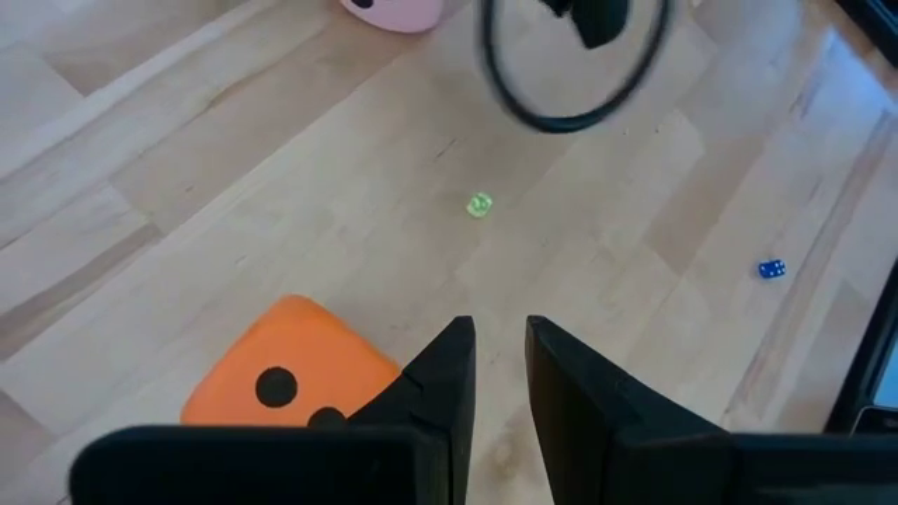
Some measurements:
From the camera's view, which side of the tiny blue die seen at <772, 268> should you push, right or left, to slide it toward the tiny green die seen at <481, 201>?
Answer: Right
Suppose a calibration error shifted a marker from the tiny green die seen at <481, 201> to the tiny blue die seen at <772, 268>. In which direction is the shift, right or left?
Answer: Right
